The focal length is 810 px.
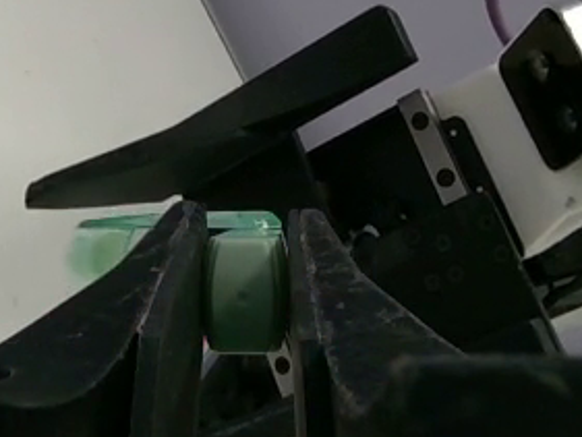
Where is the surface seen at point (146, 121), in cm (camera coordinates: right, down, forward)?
(-11.6, -7.8, 64.1)

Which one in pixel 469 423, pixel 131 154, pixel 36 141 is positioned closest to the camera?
pixel 469 423

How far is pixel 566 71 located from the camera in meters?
0.228

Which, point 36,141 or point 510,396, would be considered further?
point 36,141

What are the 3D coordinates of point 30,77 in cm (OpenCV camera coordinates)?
(-17.7, -9.6, 54.0)

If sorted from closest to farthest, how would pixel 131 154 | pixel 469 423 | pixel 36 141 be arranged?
pixel 469 423, pixel 131 154, pixel 36 141

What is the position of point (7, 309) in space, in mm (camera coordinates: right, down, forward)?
(-162, 51, 466)

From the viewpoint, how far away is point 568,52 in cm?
22.5

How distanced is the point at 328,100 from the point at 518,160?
0.210 ft

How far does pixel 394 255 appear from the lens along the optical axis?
0.845ft

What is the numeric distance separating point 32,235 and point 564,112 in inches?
14.13

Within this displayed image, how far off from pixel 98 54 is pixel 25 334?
562mm

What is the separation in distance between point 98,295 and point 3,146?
43.4 cm

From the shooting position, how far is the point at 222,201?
10.27 inches

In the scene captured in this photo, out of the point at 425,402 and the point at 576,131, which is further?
the point at 576,131

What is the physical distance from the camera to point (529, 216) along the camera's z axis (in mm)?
260

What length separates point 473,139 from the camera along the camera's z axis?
0.870 feet

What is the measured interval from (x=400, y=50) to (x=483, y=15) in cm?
57.3

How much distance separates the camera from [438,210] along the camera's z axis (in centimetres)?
25.4

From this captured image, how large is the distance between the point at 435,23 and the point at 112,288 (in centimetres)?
74.0

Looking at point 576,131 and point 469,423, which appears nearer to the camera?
point 469,423

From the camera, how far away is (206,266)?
0.364 feet

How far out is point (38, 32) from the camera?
1.845 feet
